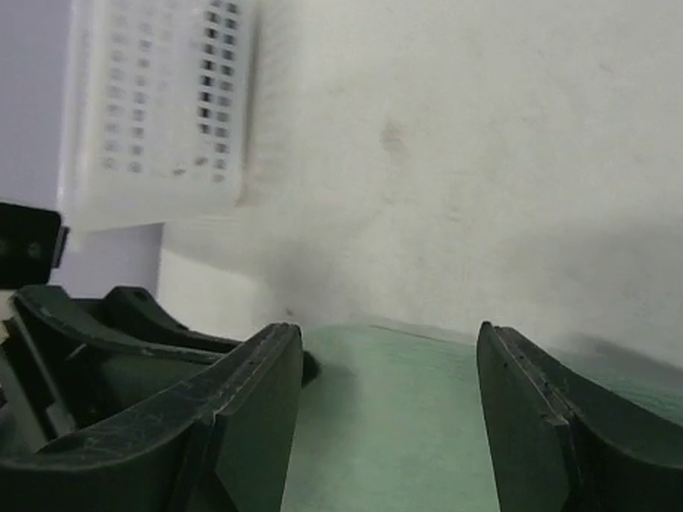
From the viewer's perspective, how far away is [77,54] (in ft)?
2.091

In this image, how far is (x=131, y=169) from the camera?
1.187 feet

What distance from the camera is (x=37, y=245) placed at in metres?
0.304

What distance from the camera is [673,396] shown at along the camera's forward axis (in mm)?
126

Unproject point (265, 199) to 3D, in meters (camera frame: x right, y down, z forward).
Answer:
(-0.049, -0.036, 0.382)

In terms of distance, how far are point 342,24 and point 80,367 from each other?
0.203 m

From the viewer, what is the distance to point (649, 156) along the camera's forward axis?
0.137m

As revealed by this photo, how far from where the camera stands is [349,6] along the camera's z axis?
292mm

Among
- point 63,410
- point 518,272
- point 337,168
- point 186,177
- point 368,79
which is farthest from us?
point 186,177

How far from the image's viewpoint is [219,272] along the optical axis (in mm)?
465

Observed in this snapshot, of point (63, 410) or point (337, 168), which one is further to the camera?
point (337, 168)

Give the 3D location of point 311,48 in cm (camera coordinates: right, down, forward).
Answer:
(-1.7, -11.8, 33.3)

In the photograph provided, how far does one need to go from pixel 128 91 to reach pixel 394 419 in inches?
9.86

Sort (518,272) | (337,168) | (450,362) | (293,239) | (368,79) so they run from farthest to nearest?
(293,239), (337,168), (368,79), (450,362), (518,272)

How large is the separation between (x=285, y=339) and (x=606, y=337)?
0.081 metres

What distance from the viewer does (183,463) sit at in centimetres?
7.2

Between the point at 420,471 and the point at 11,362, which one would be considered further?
the point at 11,362

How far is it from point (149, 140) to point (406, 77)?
192 millimetres

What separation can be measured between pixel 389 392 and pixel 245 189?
0.228m

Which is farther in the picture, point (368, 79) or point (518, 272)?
point (368, 79)

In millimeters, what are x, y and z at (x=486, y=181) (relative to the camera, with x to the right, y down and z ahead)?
(48, -25, 190)

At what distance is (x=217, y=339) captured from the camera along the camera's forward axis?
26.5cm

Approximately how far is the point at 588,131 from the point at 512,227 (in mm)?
38
